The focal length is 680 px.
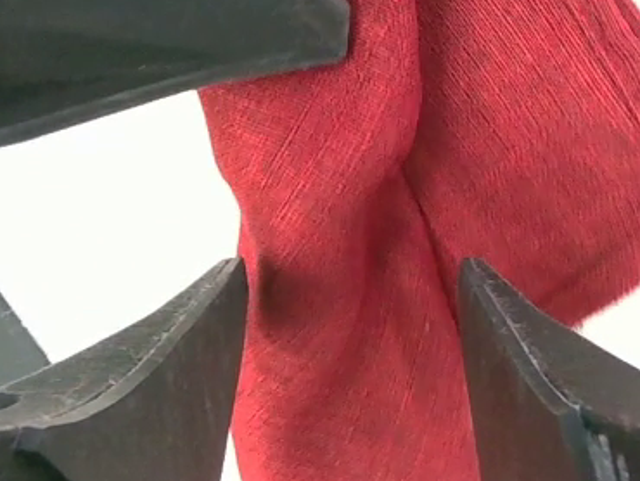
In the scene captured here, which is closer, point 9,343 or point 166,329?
point 166,329

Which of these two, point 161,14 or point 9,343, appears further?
point 9,343

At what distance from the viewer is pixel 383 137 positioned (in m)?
0.148

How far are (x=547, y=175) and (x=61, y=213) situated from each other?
0.589ft

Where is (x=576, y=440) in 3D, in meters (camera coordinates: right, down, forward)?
(0.024, 0.019, 0.064)

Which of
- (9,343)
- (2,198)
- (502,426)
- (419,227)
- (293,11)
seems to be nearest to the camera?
(502,426)

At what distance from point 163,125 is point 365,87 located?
89 mm

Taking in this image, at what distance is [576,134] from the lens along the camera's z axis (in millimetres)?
145

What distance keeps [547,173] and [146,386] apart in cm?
10.3

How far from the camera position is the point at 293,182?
148mm

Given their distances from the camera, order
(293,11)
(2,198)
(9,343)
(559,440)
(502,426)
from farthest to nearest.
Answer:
(9,343) → (2,198) → (293,11) → (502,426) → (559,440)

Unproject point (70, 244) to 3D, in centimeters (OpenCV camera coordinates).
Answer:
(-9.2, 0.1, 26.0)

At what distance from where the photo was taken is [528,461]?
8.5cm

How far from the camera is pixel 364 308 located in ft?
0.556

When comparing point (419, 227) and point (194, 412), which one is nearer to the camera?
point (194, 412)

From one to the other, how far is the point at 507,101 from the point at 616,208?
1.36 inches

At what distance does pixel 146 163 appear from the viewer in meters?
0.222

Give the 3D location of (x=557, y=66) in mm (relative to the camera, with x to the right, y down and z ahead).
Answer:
(52, -38, 142)

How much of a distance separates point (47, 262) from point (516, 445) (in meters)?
0.224

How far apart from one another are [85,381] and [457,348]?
0.111 meters

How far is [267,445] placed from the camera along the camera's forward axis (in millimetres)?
172

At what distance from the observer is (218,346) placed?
0.415 feet

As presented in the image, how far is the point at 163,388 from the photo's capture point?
0.315 ft
